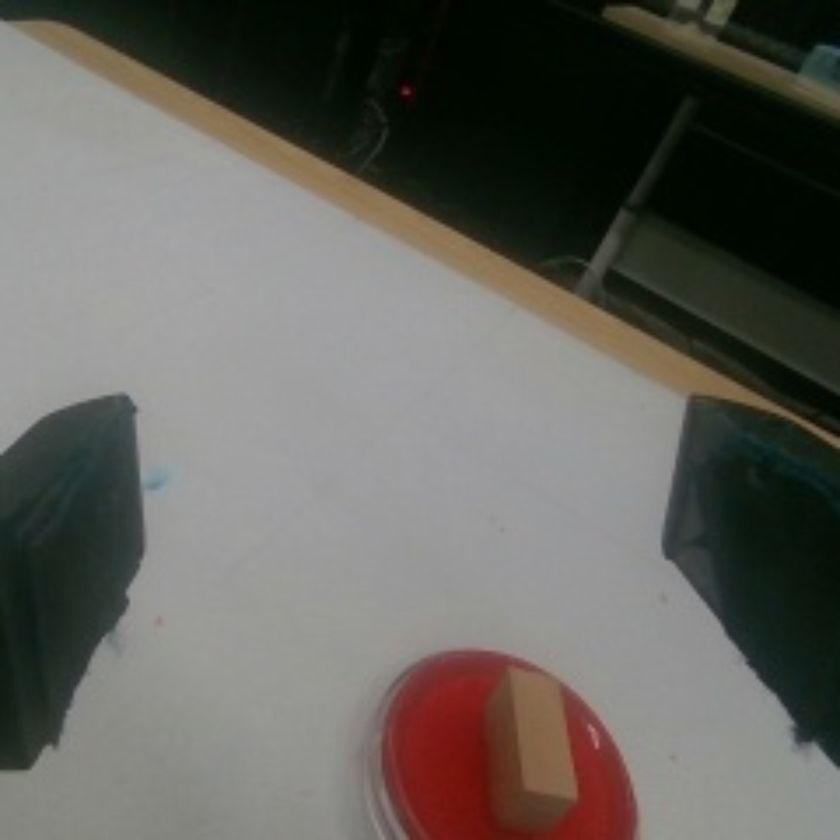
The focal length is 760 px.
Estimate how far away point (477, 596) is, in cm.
28.3
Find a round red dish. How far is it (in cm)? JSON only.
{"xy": [432, 789], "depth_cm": 20.4}
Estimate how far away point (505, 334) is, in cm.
43.7
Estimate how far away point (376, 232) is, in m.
0.492
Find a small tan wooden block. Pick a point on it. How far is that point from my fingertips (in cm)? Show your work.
Where the fingertips would meet: at (405, 464), depth ≈ 11.2 cm
Small tan wooden block: at (533, 778), depth ≈ 18.9 cm
Ahead = object depth - fingertip depth = 18.9 - 11.2 = 7.7 cm
Right of the fingertips ≈ 3.8 cm
Down from the fingertips ≈ 8.3 cm
Total distance = √(ahead² + right² + down²) = √(7.7² + 3.8² + 8.3²) = 11.9 cm
